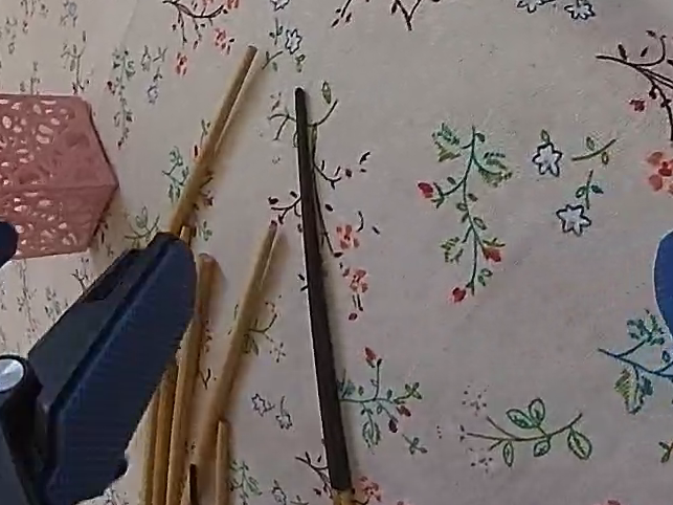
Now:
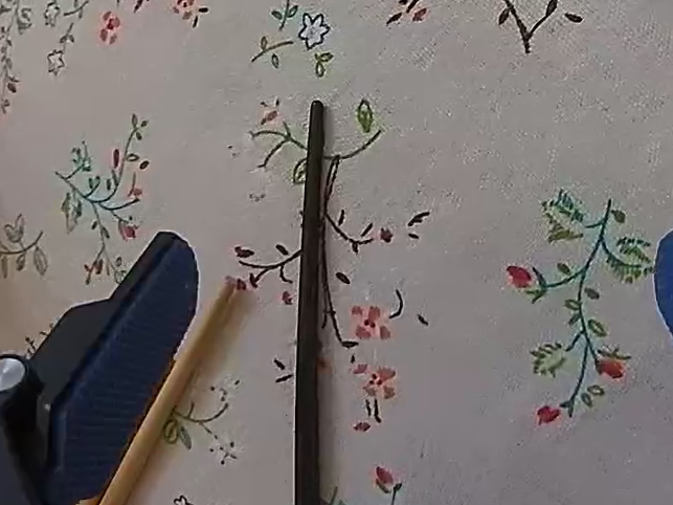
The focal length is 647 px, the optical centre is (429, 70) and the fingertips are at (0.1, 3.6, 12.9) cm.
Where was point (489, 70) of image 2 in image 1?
[389, 47]
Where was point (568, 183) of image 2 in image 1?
[446, 118]
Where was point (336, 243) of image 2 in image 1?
[321, 183]
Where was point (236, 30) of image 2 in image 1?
[250, 50]
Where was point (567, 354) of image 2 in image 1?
[464, 245]
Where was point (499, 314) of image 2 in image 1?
[418, 220]
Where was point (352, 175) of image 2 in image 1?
[324, 135]
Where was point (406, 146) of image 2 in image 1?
[351, 108]
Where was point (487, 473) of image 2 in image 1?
[430, 345]
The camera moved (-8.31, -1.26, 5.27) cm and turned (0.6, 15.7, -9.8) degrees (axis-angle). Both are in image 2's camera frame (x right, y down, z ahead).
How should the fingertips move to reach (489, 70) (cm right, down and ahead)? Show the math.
In image 1: (389, 47)
Lens distortion: small
Corrected for the turn = (389, 47) rotated by (-0.6, -15.7, 9.8) degrees = (208, 30)
Disparity in x = 208 − 489 = -281 px
Pixels from centre = 208 − 429 = -221 px
Depth = (focal length × move right − pixels from centre × move ahead) / disparity = (647 × (-8.31) − (-221) × 5.27) / (-281) = (-5376.57 − (-1164.67)) / (-281) = -4211.9 / (-281) = 15.0 cm
Right of the camera = (x − centre x) × depth / focal length = (489 − 429) × 15.0 / 647 = 1.4 cm
Down from the camera = (y − centre y) × depth / focal length = (70 − 70) × 15.0 / 647 = 0.0 cm
Offset = (right, down, depth) − fingertips = (1.4, 0.0, 15.0) − (0.1, 3.6, 12.9) = (1.3, -3.6, 2.1) cm
Is that point where the fingertips would close? no
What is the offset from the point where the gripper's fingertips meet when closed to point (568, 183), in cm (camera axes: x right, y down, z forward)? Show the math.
In image 1: (446, 118)
Lens distortion: small
Corrected for the turn = (446, 118) rotated by (-0.6, -15.7, 9.8) degrees = (257, 113)
Disparity in x = 257 − 568 = -311 px
Pixels from centre = 257 − 429 = -172 px
Depth = (focal length × move right − pixels from centre × move ahead) / disparity = (647 × (-8.31) − (-172) × 5.27) / (-311) = (-5376.57 − (-906.44)) / (-311) = -4470.13 / (-311) = 14.4 cm
Right of the camera = (x − centre x) × depth / focal length = (568 − 429) × 14.4 / 647 = 3.1 cm
Down from the camera = (y − centre y) × depth / focal length = (183 − 70) × 14.4 / 647 = 2.5 cm
Offset = (right, down, depth) − fingertips = (3.1, 2.5, 14.4) − (0.1, 3.6, 12.9) = (3.0, -1.1, 1.5) cm
Is that point where the fingertips would close? no
